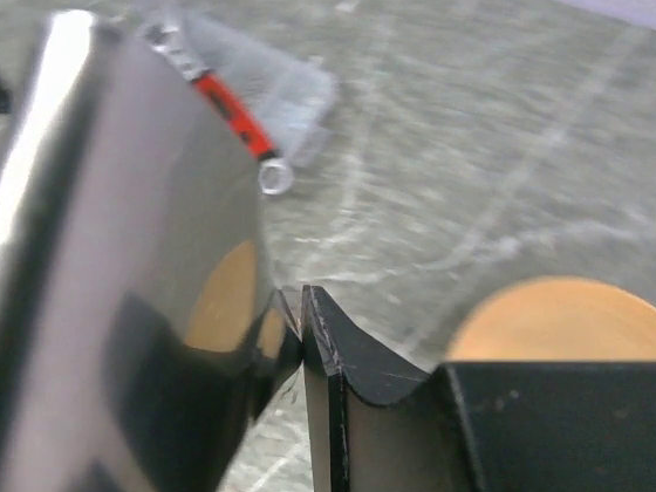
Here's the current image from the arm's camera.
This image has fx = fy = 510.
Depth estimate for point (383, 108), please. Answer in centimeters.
Somewhere near 49.1 centimeters.
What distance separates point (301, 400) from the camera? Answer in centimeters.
40.8 centimeters, roughly.
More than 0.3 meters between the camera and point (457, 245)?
yes
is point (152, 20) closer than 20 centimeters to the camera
no
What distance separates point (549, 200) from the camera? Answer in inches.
Its depth is about 18.2 inches.
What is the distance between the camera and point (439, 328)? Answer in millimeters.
Roughly 426 millimeters from the viewpoint.
